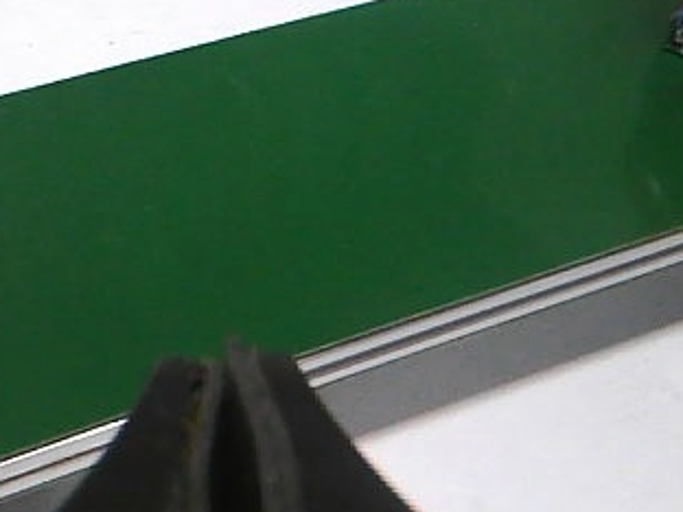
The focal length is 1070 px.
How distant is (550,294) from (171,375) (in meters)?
0.29

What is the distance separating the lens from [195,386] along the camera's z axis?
0.365 feet

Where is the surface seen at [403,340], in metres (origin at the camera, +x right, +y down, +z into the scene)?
(0.020, 0.028, 0.367)

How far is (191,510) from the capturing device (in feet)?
0.28

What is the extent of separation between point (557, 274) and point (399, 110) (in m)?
0.09

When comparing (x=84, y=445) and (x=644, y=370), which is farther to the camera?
(x=644, y=370)

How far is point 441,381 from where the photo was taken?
0.41 meters

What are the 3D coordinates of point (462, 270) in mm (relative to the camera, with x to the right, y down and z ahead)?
(41, 5, 374)

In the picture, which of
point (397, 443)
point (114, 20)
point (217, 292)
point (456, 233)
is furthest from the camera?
point (114, 20)

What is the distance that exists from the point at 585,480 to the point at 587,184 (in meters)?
0.11

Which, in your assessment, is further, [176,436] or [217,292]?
[217,292]

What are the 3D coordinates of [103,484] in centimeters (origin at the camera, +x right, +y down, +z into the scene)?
(-2.0, 1.9, 8.9)

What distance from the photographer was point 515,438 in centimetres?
41.7

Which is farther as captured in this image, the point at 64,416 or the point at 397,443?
the point at 397,443

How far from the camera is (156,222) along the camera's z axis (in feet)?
1.23

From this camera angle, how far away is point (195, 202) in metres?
0.38

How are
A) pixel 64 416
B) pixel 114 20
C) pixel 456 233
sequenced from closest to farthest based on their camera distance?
pixel 64 416 → pixel 456 233 → pixel 114 20

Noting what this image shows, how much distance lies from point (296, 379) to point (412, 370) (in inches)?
10.88

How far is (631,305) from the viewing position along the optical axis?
1.389ft

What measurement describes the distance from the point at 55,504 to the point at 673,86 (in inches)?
11.04

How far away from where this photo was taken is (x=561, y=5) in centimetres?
46.1

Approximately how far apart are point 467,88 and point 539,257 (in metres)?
0.08

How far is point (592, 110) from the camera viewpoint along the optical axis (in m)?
0.42
